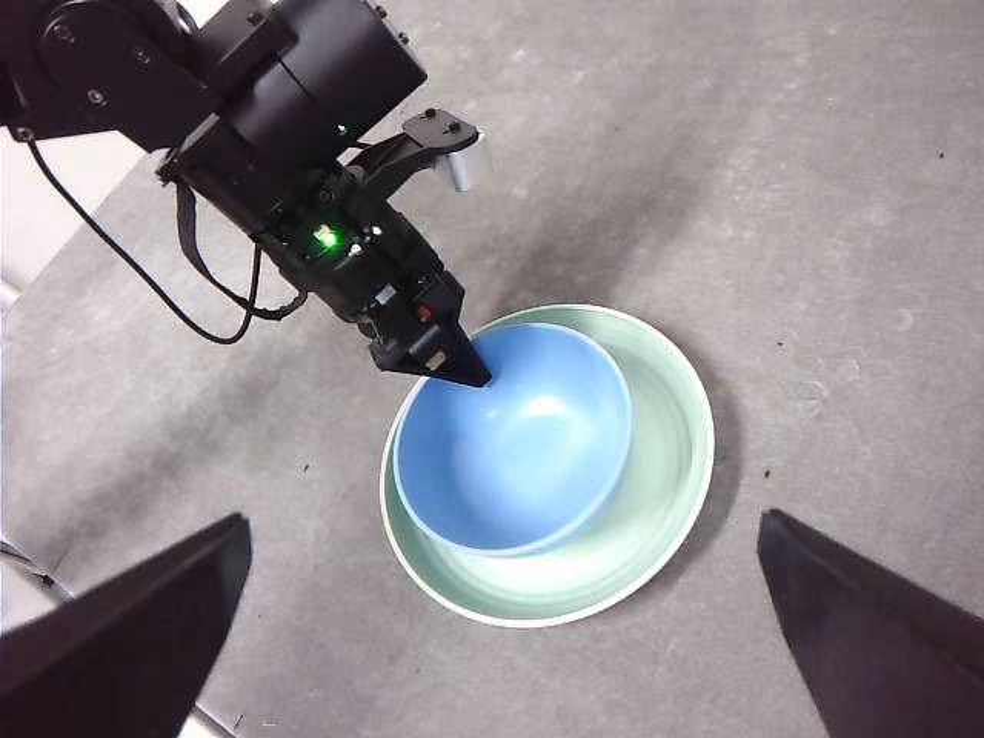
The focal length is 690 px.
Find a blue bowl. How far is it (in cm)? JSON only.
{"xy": [503, 465], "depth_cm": 41.2}
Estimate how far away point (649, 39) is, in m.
0.586
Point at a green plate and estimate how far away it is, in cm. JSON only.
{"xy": [565, 583], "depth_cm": 37.2}
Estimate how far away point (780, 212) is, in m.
0.447
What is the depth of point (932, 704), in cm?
7.9
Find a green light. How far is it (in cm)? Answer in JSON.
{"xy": [326, 237], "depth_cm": 31.1}
